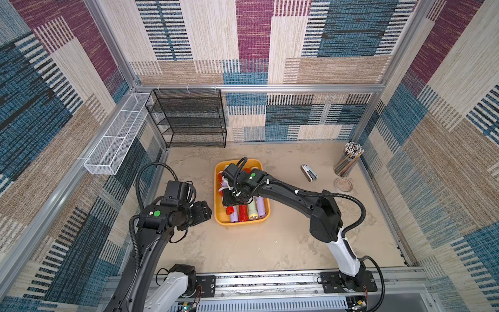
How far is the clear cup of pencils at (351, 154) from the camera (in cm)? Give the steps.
Edge pixels: (345, 165), (357, 142)
Physical span ≈ 12.2 cm
Span in the image = √((357 - 345)² + (165 - 142)²) = 26 px
Focal length ≈ 200 px
Depth = focal length × physical span / span in the image = 200 × 12.2 / 26 = 93.8 cm
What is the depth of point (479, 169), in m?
0.572
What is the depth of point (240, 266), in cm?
79.3
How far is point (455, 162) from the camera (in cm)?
63.9
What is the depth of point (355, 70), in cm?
92.0
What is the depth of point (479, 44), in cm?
56.1
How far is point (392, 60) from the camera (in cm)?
86.7
